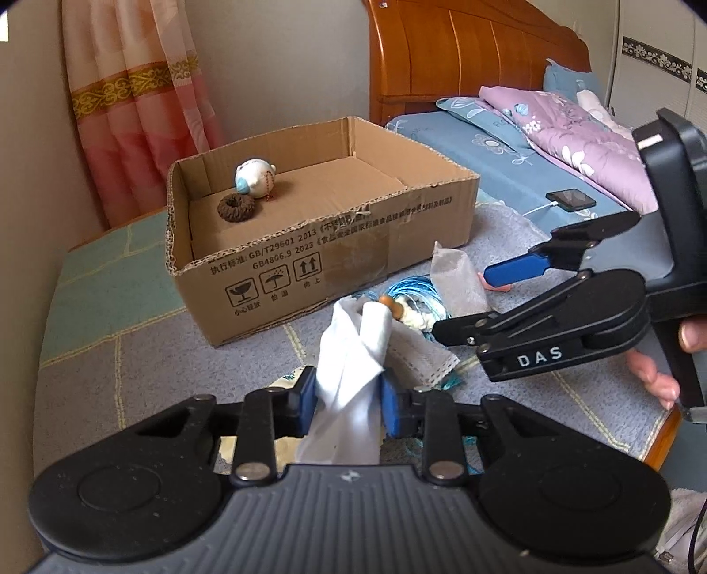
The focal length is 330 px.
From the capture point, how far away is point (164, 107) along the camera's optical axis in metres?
0.536

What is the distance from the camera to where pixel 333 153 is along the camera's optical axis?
0.437 metres

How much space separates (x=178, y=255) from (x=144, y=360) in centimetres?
9.3

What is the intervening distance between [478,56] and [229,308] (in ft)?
4.691

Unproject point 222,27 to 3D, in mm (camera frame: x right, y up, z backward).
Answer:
(-407, 867, -730)

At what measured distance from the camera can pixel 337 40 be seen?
3.060ft

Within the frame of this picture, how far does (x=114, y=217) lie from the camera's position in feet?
1.931

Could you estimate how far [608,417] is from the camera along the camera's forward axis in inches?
6.83

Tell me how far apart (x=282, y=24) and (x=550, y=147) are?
3.131ft

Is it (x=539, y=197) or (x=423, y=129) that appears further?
(x=423, y=129)

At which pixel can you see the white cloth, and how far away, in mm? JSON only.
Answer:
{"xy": [354, 375], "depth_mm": 129}

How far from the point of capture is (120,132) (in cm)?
50.1

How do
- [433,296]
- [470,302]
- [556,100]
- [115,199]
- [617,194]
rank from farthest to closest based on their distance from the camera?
1. [556,100]
2. [617,194]
3. [115,199]
4. [433,296]
5. [470,302]

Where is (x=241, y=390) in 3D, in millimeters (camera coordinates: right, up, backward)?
(-74, -63, -209)

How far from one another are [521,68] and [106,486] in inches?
69.98

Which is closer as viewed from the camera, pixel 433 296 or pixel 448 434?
pixel 448 434

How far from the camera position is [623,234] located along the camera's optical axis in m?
0.142

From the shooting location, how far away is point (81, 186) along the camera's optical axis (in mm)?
478
